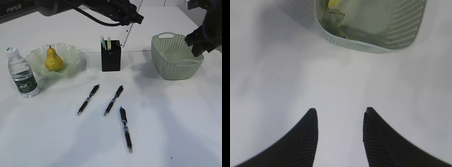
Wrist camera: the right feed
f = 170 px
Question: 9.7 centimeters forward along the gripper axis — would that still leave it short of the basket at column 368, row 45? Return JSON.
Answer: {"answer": true}

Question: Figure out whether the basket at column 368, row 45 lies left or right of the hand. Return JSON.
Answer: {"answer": "right"}

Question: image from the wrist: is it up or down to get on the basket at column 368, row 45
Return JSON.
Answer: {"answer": "up"}

